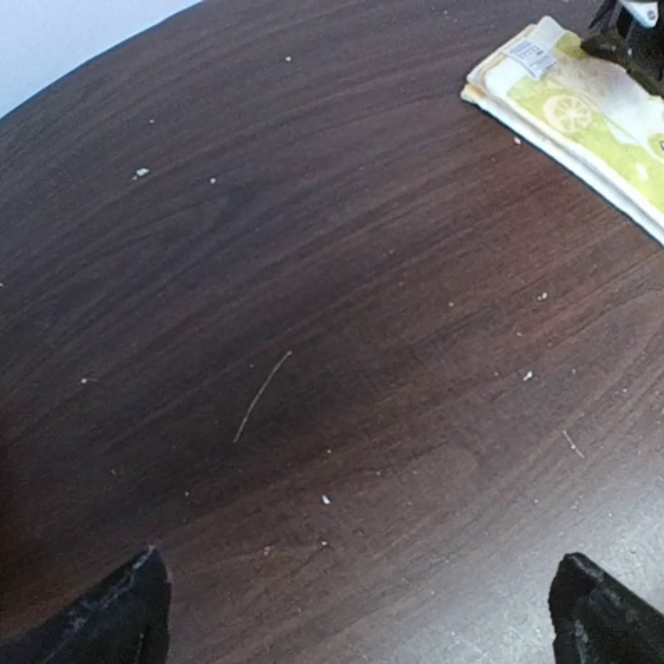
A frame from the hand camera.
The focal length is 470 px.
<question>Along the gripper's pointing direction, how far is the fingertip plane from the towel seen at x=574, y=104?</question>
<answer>25.4 centimetres</answer>
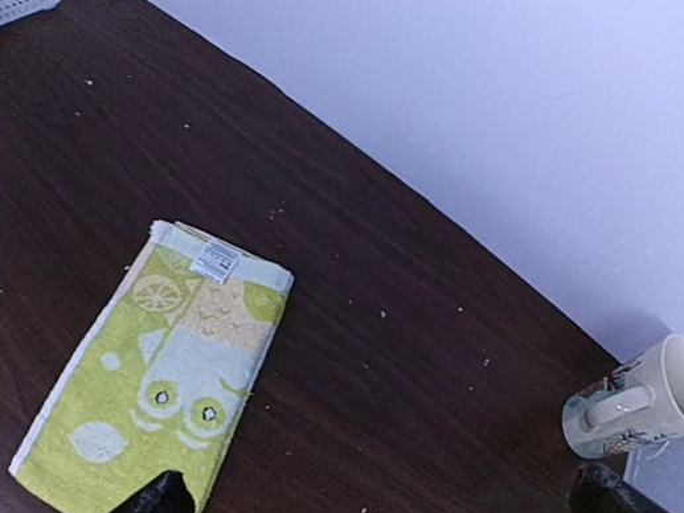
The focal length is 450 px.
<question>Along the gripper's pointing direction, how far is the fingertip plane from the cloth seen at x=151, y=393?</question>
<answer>15.2 centimetres</answer>
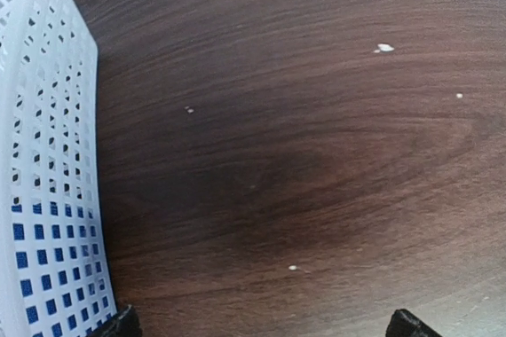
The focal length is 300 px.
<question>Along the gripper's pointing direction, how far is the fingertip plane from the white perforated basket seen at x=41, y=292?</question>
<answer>0.6 centimetres</answer>
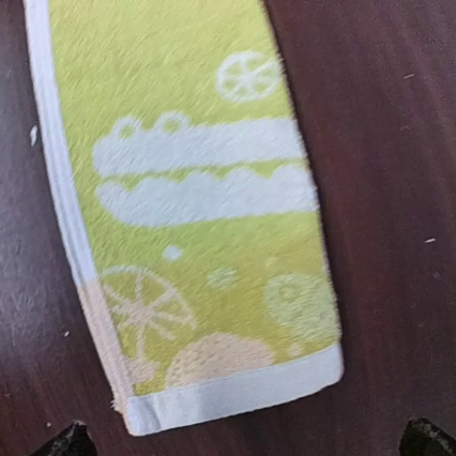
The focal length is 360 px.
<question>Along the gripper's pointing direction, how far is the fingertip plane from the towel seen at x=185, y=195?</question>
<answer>10.5 centimetres</answer>
